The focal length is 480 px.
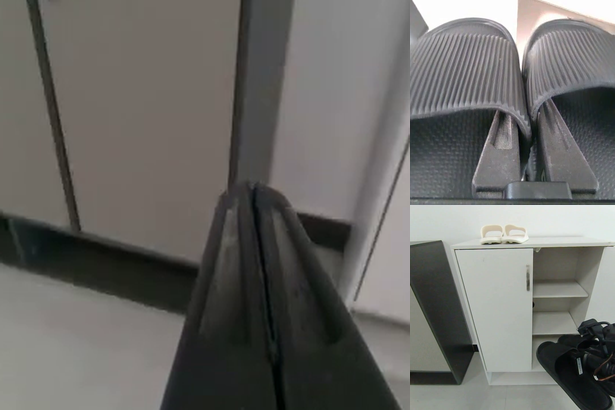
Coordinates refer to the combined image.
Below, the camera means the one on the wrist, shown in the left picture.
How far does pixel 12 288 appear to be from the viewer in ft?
2.257

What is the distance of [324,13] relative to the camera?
0.563 meters

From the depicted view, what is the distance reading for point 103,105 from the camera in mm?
475

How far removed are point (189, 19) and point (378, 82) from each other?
1.000 ft

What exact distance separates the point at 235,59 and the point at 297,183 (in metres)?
0.357

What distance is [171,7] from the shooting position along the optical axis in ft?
1.284

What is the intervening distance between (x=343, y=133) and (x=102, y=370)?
0.442m

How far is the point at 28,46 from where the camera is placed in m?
0.458

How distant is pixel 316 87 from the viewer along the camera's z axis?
623 millimetres

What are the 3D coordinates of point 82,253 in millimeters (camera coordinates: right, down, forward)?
(-179, 71, 706)

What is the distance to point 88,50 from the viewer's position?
1.446ft

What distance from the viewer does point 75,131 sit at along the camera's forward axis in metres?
0.509

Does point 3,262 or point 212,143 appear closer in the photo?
point 212,143

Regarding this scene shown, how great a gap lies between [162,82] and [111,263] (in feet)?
1.097

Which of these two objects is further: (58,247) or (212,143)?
(58,247)

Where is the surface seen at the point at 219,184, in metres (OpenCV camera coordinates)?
(0.015, -0.021, 0.497)

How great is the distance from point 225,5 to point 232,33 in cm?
2.2

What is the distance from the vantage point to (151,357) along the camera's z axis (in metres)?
0.606

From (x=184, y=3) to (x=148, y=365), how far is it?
0.422m

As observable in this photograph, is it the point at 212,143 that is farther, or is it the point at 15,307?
the point at 15,307

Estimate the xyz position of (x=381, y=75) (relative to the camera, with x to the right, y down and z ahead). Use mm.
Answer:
(216, -158, 589)
